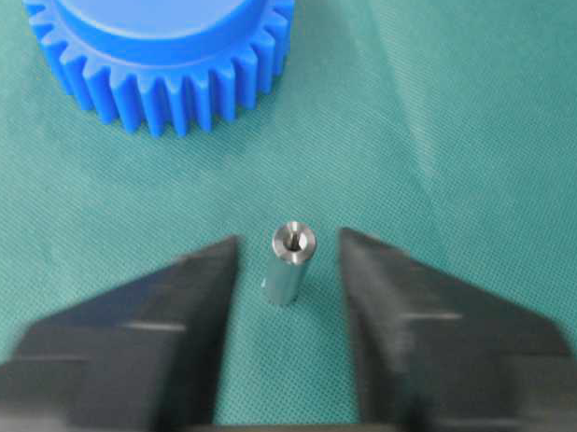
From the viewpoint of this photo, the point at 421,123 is 22 cm away.
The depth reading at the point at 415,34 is 23 cm.
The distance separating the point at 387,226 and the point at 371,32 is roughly 8 cm.
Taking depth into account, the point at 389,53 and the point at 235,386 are 13 cm apart.
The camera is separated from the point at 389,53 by 23 cm.
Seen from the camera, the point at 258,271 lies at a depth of 19 cm.
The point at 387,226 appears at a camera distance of 20 cm.
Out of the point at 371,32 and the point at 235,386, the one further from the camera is the point at 371,32.
